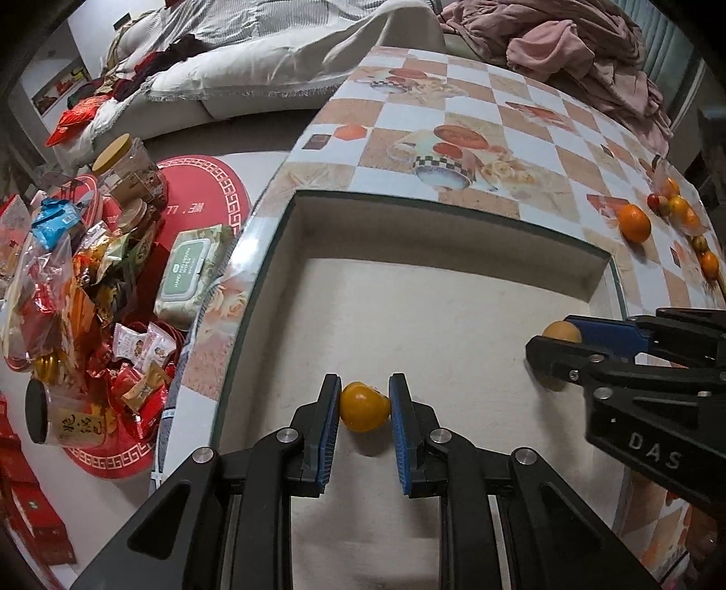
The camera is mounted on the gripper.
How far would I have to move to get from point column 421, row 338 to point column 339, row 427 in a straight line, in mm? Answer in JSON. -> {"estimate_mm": 62}
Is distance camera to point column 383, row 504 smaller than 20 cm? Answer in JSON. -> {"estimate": true}
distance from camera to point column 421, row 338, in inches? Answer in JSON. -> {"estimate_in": 5.7}
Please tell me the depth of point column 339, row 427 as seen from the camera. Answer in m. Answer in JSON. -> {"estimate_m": 0.127}
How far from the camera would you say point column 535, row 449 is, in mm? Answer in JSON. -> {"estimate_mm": 119}
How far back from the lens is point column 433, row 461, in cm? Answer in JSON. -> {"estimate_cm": 6.9}
